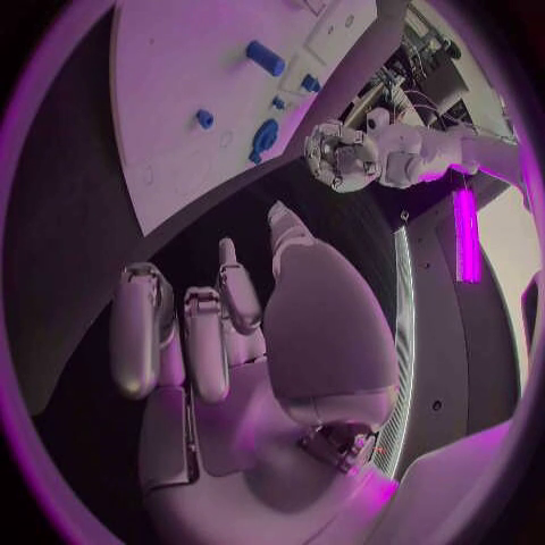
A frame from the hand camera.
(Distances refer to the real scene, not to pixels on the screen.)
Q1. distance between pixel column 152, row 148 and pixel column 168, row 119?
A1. 2.6 cm

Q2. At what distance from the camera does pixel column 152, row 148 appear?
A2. 10.2 cm

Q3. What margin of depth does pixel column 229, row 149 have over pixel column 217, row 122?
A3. 6.4 cm

